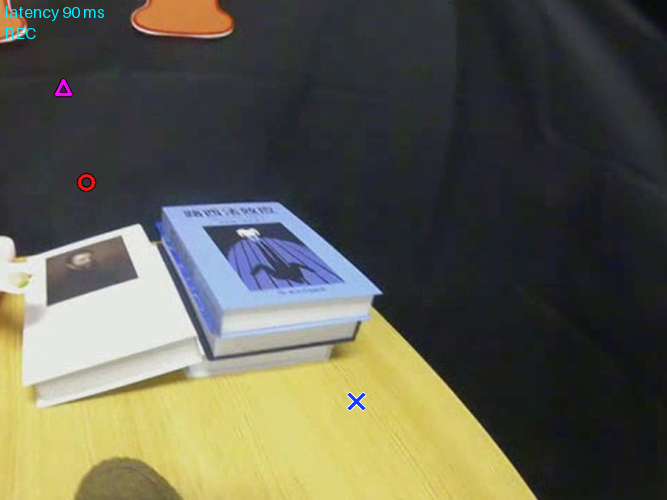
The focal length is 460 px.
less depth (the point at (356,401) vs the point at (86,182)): point at (356,401)
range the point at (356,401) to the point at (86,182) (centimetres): 53.3
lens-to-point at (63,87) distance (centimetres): 55.6
